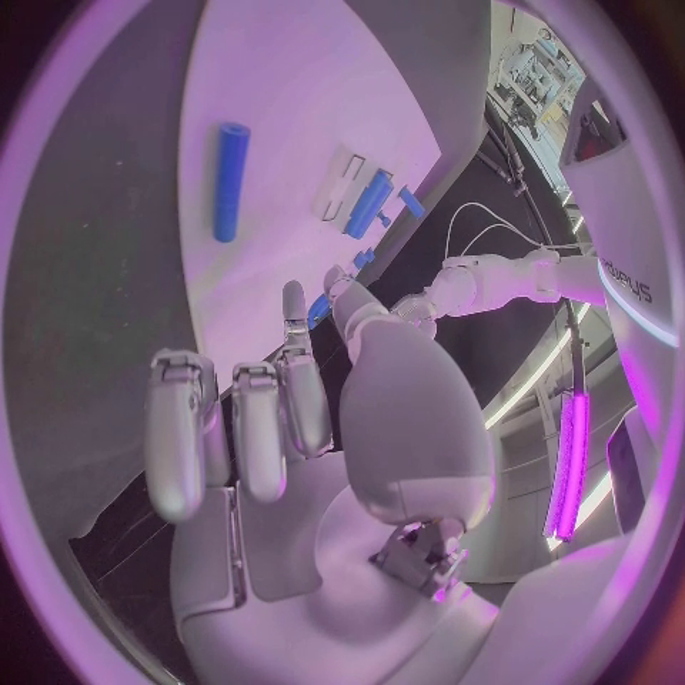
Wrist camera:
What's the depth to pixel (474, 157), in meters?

0.460 meters.

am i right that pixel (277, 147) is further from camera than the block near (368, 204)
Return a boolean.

False

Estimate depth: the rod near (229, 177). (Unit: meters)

0.069 meters.

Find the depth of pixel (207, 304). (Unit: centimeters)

13.5 centimeters.

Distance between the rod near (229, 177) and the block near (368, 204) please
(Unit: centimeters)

13.7 centimeters.

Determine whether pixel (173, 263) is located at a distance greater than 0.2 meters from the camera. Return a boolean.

False

